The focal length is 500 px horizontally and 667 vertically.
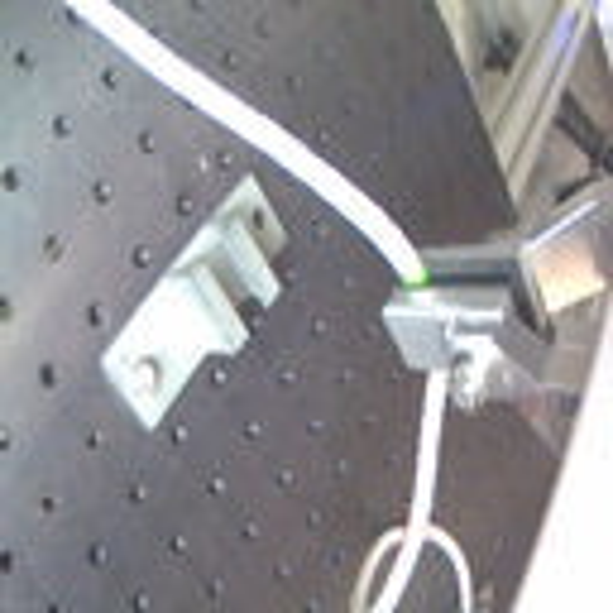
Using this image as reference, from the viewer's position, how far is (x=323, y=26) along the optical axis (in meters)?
0.250

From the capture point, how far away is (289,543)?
231mm

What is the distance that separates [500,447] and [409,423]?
10.6 centimetres

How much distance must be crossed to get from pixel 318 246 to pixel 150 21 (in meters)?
0.112

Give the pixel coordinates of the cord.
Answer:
(313, 160)

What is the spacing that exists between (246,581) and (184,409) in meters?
0.068

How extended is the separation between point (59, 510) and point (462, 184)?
274mm

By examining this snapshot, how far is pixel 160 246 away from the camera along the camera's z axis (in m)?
0.197

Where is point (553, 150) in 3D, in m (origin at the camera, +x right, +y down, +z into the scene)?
(0.426, -0.197, 0.770)

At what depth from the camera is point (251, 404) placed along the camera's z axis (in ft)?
0.724

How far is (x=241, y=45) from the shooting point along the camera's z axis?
221 millimetres

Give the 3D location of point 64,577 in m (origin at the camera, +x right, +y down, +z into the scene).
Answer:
(-0.091, 0.078, 0.168)

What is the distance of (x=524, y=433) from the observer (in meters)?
0.363

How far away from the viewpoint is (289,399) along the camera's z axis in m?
0.233

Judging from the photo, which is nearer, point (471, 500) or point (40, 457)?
point (40, 457)

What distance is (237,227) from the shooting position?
7.34 inches

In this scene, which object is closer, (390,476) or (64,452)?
(64,452)

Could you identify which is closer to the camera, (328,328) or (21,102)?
(21,102)

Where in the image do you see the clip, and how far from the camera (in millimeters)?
[198,304], 182 millimeters
